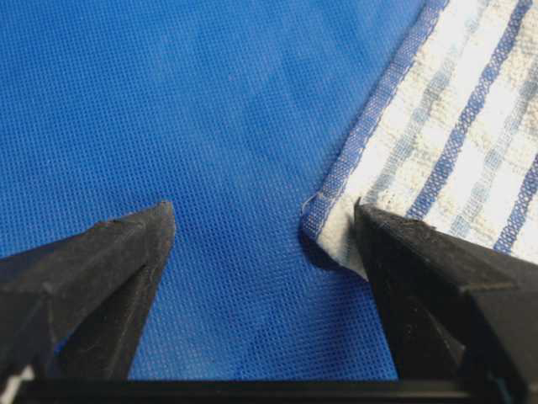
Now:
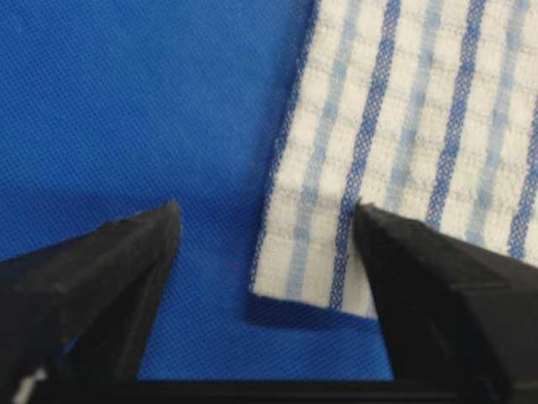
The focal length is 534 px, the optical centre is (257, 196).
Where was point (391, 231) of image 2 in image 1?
on the gripper
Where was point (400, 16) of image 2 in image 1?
out of view
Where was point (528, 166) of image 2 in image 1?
out of view
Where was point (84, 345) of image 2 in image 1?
on the gripper
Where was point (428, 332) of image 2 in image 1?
on the gripper
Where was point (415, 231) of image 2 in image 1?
on the gripper
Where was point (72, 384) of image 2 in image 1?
on the gripper
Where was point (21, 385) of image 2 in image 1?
on the gripper
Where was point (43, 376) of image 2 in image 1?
on the gripper
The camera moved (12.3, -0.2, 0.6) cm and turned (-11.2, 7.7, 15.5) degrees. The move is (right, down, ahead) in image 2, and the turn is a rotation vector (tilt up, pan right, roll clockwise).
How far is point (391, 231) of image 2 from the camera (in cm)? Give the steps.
Same point in image 1: it moves with the camera, so can't triangulate
Depth ≈ 13.0 cm
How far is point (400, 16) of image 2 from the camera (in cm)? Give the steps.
Same point in image 1: out of view, so can't triangulate
Depth ≈ 16.1 cm
